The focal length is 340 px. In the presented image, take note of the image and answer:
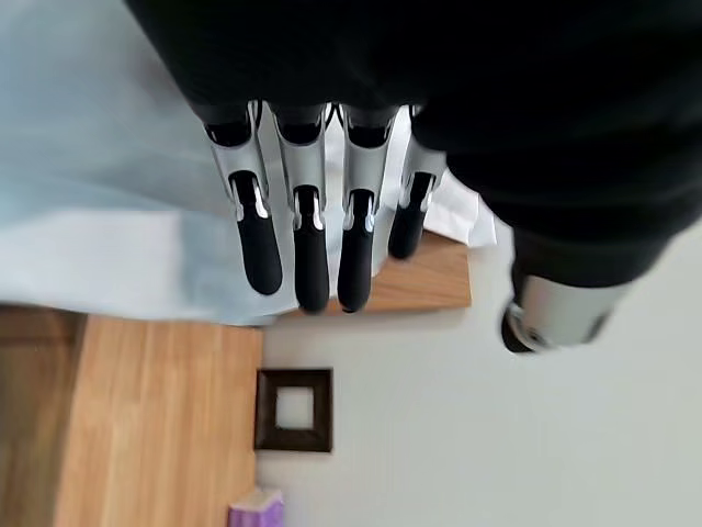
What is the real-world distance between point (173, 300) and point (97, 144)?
0.320ft

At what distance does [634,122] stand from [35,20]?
0.150 m

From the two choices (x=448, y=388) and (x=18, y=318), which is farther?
(x=448, y=388)

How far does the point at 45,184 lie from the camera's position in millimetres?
152

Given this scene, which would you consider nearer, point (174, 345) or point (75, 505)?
point (75, 505)

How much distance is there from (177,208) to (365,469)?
21.41 inches

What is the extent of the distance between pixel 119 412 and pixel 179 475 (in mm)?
134

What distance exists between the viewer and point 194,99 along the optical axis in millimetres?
87

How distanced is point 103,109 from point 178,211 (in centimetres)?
5.7

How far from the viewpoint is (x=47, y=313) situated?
0.334 metres

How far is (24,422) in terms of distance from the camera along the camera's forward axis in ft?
1.007

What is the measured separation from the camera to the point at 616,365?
55.2 cm

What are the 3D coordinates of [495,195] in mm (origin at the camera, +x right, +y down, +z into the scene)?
(39, -25, 97)

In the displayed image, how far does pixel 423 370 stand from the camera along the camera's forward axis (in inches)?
23.90

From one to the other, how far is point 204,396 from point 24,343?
21.0 cm

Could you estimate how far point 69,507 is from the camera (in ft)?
0.958

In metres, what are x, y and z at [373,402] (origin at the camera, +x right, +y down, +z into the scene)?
(0.026, 0.211, 0.608)

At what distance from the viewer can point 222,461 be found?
0.507m

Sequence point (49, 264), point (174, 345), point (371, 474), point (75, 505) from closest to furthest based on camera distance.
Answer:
point (49, 264), point (75, 505), point (174, 345), point (371, 474)

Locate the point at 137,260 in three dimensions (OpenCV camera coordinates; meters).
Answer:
(-0.122, -0.013, 0.190)

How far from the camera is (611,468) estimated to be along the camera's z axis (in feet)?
1.697

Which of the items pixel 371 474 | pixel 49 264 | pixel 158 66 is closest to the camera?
pixel 158 66

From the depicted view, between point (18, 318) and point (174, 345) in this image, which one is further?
point (174, 345)
